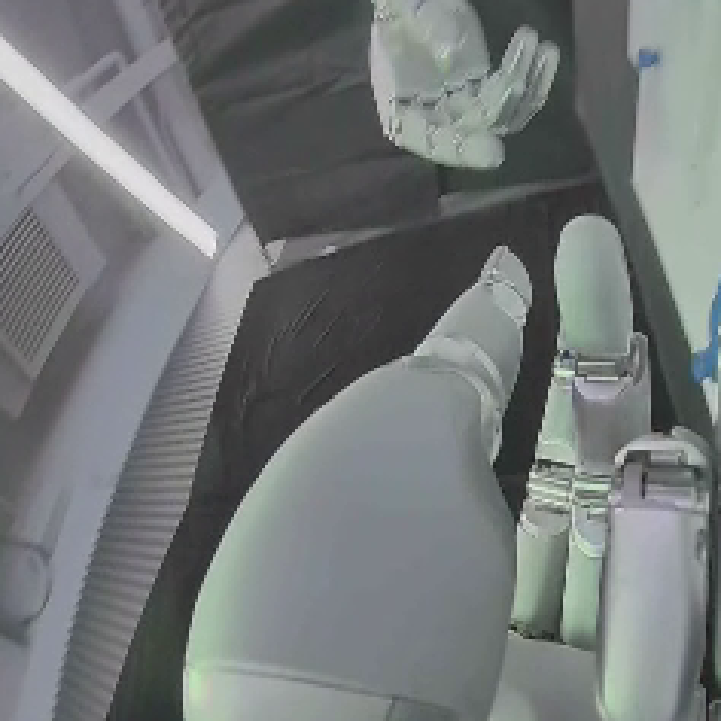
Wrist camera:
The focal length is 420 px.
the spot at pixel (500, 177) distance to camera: 1269 millimetres.
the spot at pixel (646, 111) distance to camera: 293 millimetres.
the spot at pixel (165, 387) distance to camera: 1798 millimetres.
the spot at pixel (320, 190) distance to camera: 1461 millimetres.
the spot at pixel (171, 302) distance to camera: 2114 millimetres.
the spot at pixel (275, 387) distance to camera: 1270 millimetres.
